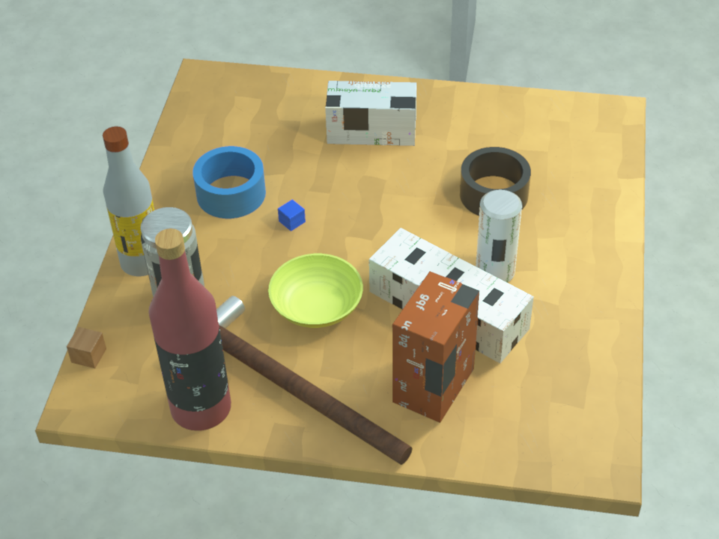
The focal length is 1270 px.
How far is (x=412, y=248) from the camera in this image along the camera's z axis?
1.66m

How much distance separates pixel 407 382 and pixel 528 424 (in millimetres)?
159

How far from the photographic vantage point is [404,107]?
6.034 ft

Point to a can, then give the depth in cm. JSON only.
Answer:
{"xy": [499, 233], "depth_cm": 162.2}

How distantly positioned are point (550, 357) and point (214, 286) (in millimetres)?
458

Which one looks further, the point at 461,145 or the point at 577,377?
the point at 461,145

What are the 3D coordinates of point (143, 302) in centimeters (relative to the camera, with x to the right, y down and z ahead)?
(-28.8, 4.3, 169.3)

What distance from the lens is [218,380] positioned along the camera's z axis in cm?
150.4

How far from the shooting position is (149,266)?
160.7cm

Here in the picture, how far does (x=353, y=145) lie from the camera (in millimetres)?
1893

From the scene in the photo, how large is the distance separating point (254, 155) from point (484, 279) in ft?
1.33

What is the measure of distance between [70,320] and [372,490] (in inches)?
32.38

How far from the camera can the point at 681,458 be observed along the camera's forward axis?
260.0 centimetres

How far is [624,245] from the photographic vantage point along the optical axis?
1.75 metres

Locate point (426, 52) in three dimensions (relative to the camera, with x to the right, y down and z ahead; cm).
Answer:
(18.6, -60.2, 351.2)

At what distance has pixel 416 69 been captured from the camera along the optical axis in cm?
346.0

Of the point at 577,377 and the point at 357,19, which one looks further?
the point at 357,19

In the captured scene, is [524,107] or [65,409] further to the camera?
[524,107]
